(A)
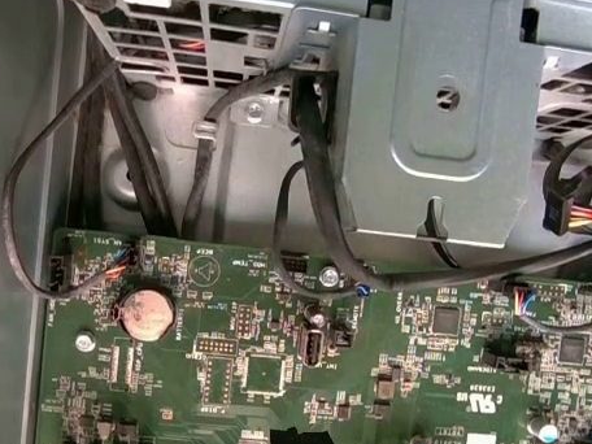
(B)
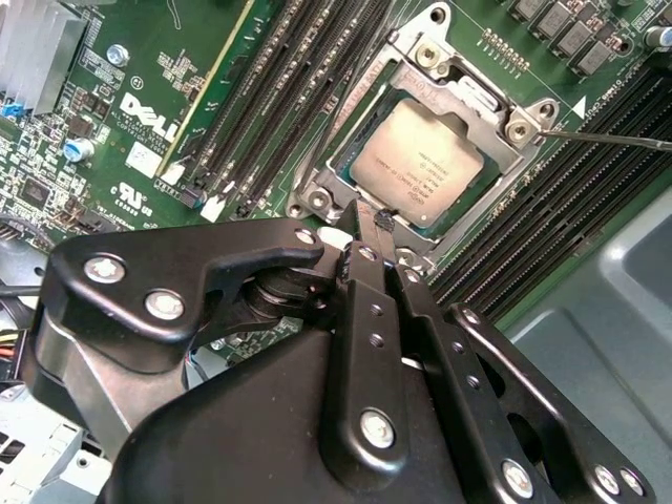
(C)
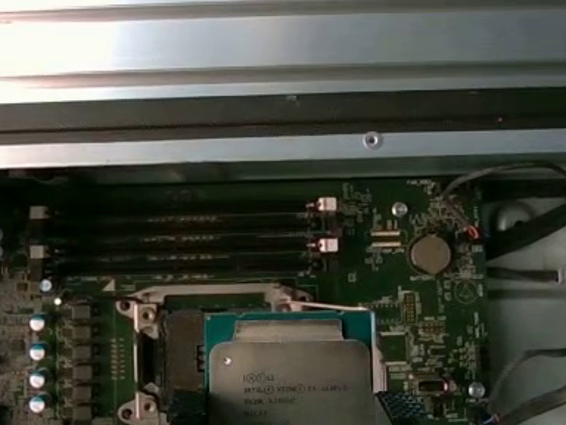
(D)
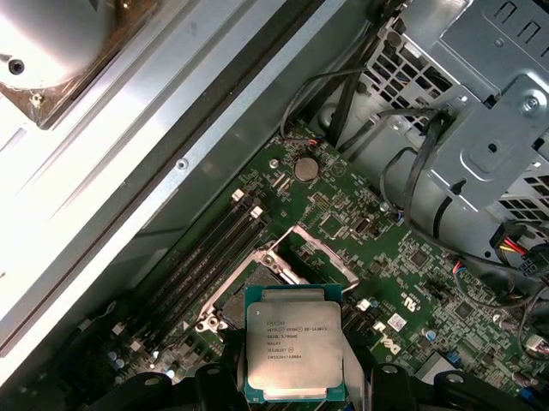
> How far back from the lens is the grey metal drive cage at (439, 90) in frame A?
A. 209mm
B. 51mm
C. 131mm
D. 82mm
C
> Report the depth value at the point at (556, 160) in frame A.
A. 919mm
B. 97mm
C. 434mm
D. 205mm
D
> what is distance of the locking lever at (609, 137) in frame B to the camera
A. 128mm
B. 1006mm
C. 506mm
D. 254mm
A
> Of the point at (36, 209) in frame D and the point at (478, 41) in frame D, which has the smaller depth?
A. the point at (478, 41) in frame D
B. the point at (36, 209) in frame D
A
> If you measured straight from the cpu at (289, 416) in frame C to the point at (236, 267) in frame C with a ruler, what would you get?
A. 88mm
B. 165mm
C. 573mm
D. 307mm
B
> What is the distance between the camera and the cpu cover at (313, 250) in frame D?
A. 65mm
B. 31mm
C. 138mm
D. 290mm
D
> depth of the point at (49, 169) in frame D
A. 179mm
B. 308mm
B
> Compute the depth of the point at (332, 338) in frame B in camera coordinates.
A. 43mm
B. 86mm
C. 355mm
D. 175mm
B
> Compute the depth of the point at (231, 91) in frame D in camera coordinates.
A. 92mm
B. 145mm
B
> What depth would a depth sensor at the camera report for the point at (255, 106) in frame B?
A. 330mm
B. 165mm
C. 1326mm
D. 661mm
B
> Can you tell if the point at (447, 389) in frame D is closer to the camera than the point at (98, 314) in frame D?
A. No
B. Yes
B
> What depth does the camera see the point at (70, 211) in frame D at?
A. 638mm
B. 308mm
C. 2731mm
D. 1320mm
B
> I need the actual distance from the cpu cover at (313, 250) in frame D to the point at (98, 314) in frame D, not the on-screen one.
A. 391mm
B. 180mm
B
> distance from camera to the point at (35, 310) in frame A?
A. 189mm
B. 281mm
A
